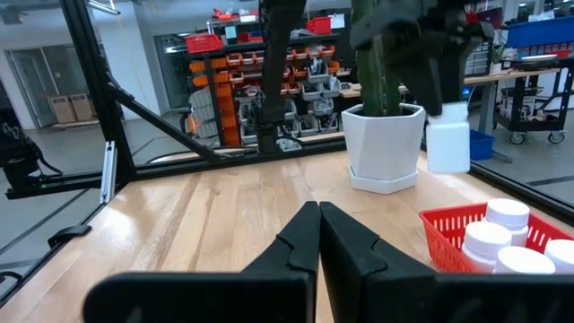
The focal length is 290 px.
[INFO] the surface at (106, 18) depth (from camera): 4.37 m.
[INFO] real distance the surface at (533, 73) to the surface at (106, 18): 5.39 m.
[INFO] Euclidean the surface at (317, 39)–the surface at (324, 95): 0.45 m.
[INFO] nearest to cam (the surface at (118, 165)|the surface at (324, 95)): The surface at (118, 165).
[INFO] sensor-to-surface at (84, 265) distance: 0.42 m.
